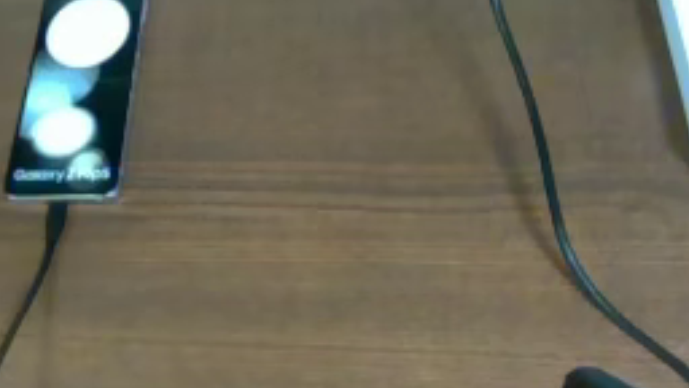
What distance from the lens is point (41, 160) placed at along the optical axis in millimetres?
493

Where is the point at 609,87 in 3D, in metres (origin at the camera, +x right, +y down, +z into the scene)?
(0.136, -0.058, 0.500)

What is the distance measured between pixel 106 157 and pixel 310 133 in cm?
11.7

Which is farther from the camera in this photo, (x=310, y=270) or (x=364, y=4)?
(x=364, y=4)

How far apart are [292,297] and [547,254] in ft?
0.407

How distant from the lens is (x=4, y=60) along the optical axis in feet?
1.761

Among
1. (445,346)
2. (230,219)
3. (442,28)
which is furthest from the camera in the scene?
(442,28)

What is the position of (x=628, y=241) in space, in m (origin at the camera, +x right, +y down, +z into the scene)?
(0.130, 0.020, 0.460)

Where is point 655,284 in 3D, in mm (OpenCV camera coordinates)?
(137, 39, 451)

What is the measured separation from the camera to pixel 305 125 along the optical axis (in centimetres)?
50.0

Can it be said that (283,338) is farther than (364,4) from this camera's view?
No

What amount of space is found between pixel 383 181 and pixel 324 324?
0.083 metres

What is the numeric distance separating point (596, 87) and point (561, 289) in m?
0.117

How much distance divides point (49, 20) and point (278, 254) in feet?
0.733

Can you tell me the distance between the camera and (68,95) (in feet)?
1.681

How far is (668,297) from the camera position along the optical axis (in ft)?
1.468

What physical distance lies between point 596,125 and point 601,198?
0.136 feet

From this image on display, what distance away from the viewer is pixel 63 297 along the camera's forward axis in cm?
46.0

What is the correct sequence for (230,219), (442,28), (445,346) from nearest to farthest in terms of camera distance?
(445,346) → (230,219) → (442,28)

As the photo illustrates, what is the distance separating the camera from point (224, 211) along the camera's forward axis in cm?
47.9

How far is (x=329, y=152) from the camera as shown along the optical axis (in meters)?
0.492

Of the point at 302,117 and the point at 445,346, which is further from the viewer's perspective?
the point at 302,117

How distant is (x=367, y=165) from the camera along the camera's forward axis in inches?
19.17
